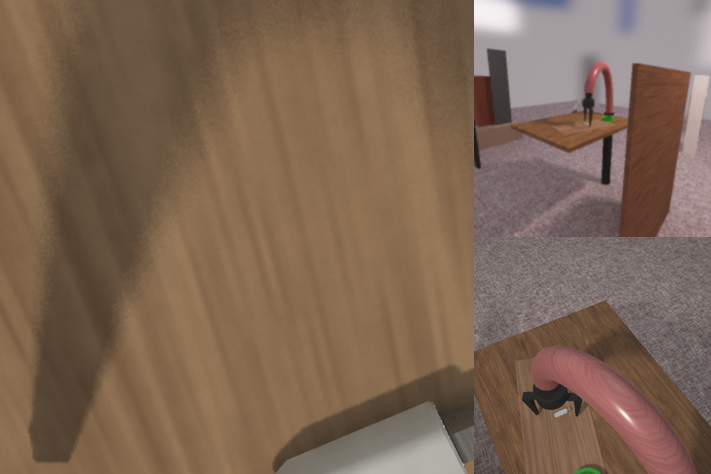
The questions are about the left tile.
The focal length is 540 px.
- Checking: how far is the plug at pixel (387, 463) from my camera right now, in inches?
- 4.0 in
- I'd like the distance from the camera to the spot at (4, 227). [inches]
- 3.9 in
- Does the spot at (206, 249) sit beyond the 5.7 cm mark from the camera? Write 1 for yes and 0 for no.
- 1
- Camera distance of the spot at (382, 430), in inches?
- 4.2 in
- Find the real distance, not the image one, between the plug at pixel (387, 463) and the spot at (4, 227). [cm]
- 8.5 cm
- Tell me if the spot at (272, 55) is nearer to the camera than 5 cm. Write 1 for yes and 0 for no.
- 0
